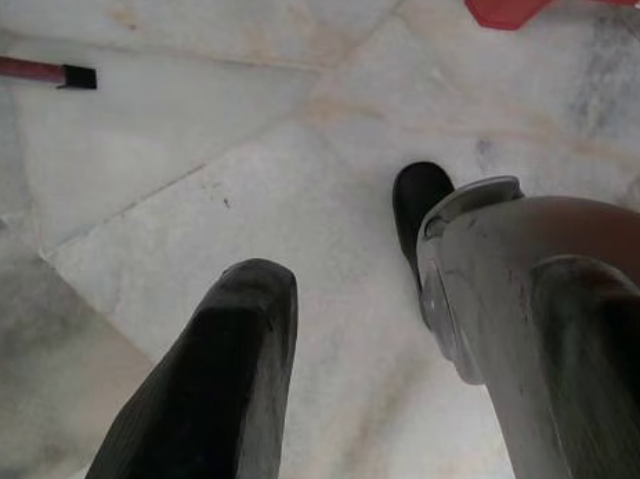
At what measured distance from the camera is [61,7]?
629mm

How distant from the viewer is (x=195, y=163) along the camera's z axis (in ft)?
2.086

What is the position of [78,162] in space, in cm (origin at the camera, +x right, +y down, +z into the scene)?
(-26.6, -8.5, 64.7)

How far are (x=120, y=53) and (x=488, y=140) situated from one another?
41.0cm

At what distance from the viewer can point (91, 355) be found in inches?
26.53

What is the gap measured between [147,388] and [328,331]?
585mm

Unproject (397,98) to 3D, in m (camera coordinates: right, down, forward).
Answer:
(0.085, -0.153, 0.608)

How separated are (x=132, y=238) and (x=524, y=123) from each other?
1.492 ft

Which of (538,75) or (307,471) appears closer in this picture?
(538,75)

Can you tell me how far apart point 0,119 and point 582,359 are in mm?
707

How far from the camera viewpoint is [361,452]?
0.655 metres

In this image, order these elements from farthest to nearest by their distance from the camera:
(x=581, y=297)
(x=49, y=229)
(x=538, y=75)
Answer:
1. (x=49, y=229)
2. (x=538, y=75)
3. (x=581, y=297)

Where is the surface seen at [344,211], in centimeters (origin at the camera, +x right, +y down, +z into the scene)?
(2.8, -3.0, 62.8)

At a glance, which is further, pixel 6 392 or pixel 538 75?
pixel 6 392

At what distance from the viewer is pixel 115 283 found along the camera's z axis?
66.1cm

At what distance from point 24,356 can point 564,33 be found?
0.710 meters

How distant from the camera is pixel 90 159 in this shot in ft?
2.117

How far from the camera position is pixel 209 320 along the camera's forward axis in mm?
74

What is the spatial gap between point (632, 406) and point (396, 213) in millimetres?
561

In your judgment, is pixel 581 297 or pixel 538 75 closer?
pixel 581 297

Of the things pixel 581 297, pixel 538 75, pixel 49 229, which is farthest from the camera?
pixel 49 229

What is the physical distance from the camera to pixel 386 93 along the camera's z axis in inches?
23.96

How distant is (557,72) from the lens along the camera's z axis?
0.589 meters
